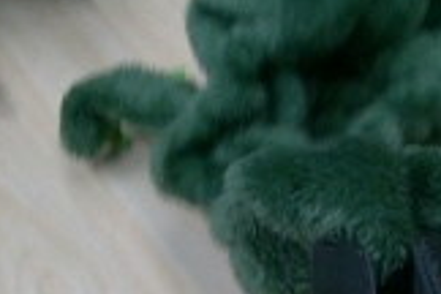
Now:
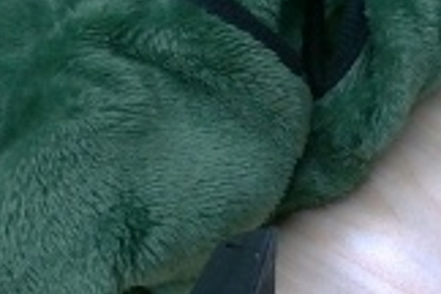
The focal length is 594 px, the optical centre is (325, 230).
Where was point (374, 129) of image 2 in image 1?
out of view
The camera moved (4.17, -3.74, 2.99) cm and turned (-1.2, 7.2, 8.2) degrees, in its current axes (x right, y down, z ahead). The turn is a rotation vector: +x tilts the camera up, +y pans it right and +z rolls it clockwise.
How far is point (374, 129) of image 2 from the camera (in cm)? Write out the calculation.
In image 1: out of view, so can't triangulate
Depth ~ 16.8 cm
